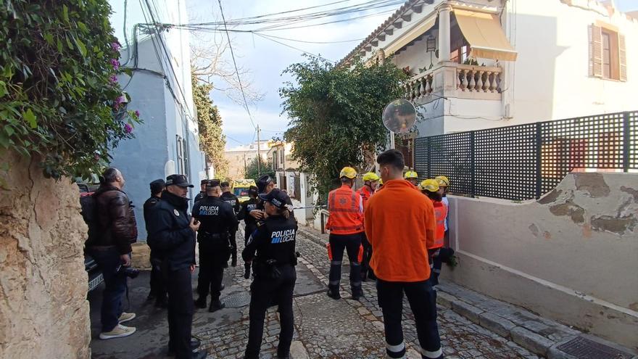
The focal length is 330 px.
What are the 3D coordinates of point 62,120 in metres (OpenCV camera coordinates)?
(-1.68, -0.39, 2.18)

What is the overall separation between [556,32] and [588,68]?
1.48m

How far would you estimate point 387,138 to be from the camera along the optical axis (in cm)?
896

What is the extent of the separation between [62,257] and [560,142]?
5.43 meters

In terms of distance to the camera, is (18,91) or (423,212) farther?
(423,212)

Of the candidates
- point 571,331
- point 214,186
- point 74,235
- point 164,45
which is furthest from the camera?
point 164,45

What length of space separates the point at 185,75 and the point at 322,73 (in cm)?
601

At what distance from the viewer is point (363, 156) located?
966cm

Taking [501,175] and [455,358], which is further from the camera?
[501,175]

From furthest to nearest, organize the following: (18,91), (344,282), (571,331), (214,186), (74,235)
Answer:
(344,282)
(214,186)
(571,331)
(74,235)
(18,91)

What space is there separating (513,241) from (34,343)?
5090mm

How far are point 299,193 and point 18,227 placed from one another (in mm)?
15083

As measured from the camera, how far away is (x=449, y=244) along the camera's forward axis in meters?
5.57

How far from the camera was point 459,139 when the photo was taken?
5.74 m

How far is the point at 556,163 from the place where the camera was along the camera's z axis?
417 centimetres

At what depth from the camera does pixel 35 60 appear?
203 centimetres

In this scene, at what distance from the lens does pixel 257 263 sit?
3.20 m

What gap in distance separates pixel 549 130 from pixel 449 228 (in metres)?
2.10

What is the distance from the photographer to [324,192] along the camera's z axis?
32.7ft

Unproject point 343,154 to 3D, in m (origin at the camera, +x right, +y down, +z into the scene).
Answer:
(0.65, -0.66, 8.84)

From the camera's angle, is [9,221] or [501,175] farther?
[501,175]

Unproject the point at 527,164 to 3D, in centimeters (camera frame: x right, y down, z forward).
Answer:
(285, -21, 452)

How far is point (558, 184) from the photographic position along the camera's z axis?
400 centimetres
